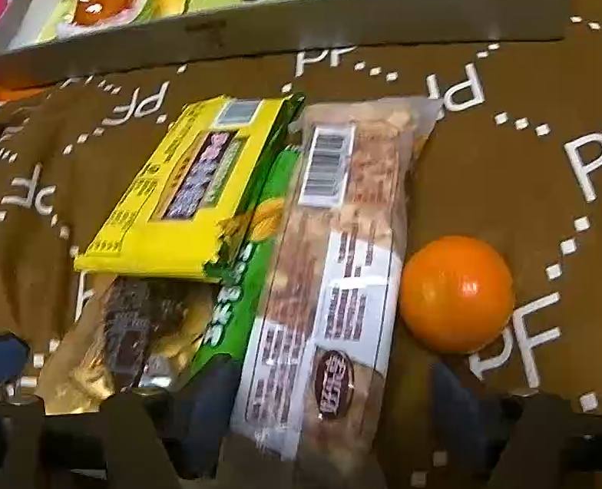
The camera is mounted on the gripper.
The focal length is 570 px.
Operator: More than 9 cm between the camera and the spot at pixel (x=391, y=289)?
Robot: yes
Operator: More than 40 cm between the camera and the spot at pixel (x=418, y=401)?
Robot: no
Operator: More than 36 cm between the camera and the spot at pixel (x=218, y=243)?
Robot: no
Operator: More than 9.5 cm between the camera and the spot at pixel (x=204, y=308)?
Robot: yes
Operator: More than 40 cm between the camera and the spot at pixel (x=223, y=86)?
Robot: no
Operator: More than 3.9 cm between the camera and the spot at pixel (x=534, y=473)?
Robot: yes
